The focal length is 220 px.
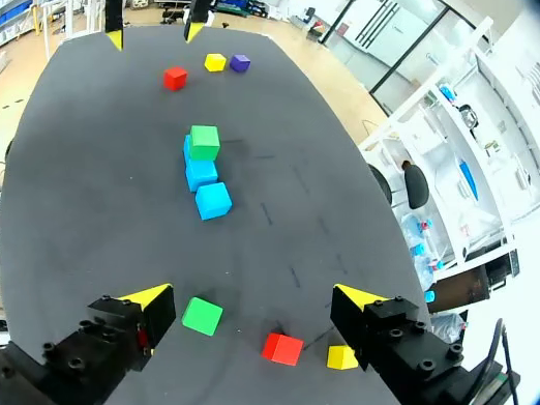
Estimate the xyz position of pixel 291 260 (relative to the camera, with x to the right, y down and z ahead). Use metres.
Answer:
(0.027, 0.074, 0.272)

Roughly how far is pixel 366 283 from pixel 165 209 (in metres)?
0.31

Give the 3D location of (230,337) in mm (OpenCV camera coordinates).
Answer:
(-41, 144, 199)

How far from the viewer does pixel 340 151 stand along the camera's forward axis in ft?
1.40

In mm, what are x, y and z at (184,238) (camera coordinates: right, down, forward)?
(-94, 40, 227)

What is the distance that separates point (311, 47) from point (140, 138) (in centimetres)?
368.7

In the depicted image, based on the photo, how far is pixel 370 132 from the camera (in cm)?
221.2

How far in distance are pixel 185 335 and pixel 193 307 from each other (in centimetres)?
4.5

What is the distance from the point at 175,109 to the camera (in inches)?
11.86

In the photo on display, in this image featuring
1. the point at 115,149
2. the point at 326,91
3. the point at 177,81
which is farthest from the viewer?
the point at 326,91

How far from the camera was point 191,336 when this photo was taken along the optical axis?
18.4 centimetres

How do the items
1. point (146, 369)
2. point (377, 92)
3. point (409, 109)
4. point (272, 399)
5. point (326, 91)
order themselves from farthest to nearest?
point (377, 92)
point (326, 91)
point (409, 109)
point (272, 399)
point (146, 369)

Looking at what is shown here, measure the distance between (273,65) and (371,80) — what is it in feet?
10.44

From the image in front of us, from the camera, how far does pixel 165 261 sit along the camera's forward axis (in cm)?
20.7

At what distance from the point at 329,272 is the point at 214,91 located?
14.16 inches

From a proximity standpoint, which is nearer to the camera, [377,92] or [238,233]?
[238,233]

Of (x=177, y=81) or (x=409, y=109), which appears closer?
(x=177, y=81)

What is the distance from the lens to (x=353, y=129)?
2.04 metres

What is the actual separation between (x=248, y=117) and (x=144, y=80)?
8.29 inches

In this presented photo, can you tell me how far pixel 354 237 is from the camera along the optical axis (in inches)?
13.31

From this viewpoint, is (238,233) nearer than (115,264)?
No

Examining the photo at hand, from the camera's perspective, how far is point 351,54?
9.300ft

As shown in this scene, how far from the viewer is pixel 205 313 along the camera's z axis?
0.17 m
